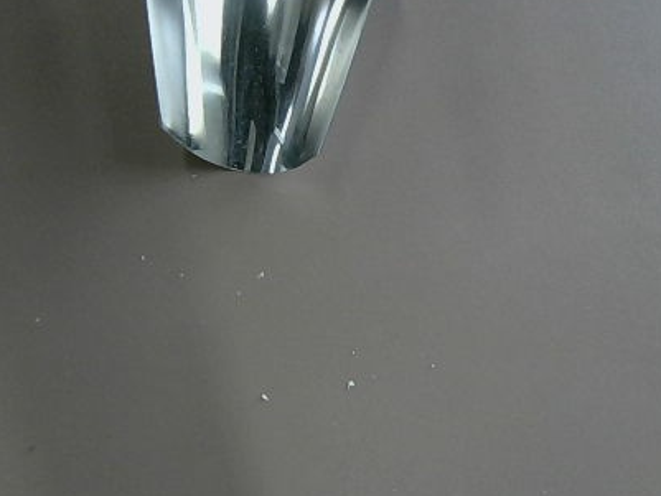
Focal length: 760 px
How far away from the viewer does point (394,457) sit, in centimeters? 34.6 cm
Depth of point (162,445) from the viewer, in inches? 13.8 in
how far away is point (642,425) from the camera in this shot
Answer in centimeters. 34.0 cm
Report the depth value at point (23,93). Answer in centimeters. 34.5 cm
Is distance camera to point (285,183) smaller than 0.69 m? yes
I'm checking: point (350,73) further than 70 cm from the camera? no
